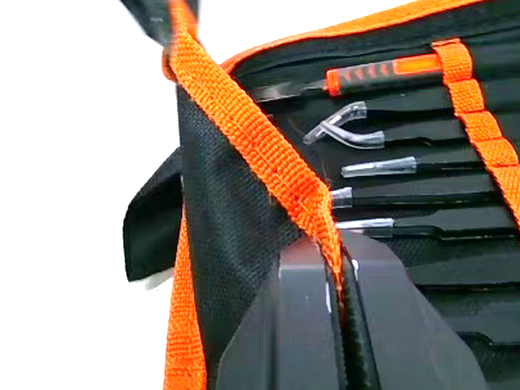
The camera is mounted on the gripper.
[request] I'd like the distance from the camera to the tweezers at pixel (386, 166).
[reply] It's roughly 16.0 cm from the lens.
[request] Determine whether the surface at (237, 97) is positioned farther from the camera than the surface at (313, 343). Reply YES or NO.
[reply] YES
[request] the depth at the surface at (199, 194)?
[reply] The depth is 12.7 cm.
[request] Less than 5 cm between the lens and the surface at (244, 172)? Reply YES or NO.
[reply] NO
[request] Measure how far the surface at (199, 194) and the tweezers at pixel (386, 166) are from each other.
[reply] Roughly 6.5 cm.
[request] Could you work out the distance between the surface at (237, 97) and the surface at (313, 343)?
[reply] Roughly 8.0 cm.
